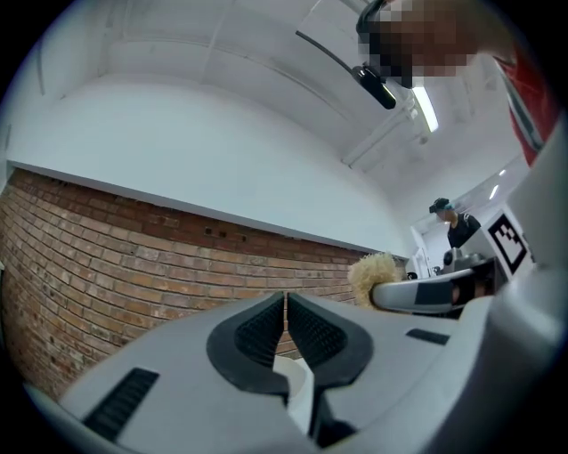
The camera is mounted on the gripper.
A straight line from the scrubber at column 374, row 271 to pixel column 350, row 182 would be 185.4 centimetres long.
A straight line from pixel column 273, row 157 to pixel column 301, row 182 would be 29.5 centimetres long.
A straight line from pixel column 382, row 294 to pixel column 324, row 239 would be 86.4 centimetres long.
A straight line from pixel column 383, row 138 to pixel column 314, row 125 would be 107.1 centimetres long.
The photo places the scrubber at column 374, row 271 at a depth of 11.6 centimetres.
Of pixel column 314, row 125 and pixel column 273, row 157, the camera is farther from pixel column 314, row 125.
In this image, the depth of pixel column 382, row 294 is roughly 10.2 centimetres.
